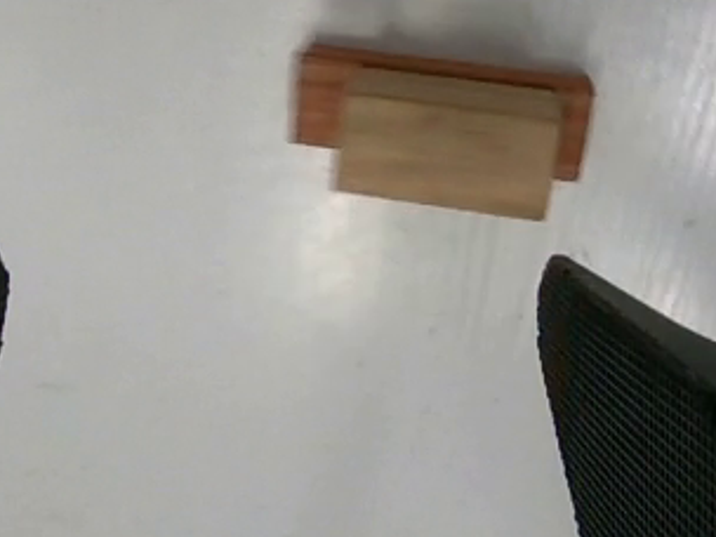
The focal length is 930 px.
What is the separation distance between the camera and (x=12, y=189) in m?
0.330

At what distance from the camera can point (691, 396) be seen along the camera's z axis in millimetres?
93

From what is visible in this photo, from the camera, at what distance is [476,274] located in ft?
1.033

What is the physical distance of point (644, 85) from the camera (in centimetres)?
27.8

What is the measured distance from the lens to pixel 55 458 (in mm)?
381

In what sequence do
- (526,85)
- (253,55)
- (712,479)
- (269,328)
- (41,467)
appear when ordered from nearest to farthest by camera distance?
(712,479) < (526,85) < (253,55) < (269,328) < (41,467)

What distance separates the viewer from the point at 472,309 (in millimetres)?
321

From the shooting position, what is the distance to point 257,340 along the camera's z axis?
0.340 metres

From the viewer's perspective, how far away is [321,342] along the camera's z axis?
33.6 cm

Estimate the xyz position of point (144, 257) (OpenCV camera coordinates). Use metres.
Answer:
(-0.077, -0.004, 0.333)

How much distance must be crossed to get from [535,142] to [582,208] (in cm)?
6.0

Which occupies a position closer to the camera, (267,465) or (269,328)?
(269,328)

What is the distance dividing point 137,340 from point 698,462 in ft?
0.928

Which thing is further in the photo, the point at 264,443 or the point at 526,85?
the point at 264,443

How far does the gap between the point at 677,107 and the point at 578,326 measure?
17.4cm

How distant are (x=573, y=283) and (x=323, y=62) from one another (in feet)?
0.536

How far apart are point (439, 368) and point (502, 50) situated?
0.115m

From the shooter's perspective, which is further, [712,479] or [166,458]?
[166,458]

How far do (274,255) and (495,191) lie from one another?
3.88 inches

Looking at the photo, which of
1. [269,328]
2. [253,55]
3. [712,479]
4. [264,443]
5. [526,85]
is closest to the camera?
[712,479]

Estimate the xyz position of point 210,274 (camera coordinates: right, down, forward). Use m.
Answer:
(-0.053, 0.002, 0.331)

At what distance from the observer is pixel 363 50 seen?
0.285 m

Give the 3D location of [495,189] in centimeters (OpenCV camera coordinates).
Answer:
(3.7, -2.2, 25.3)
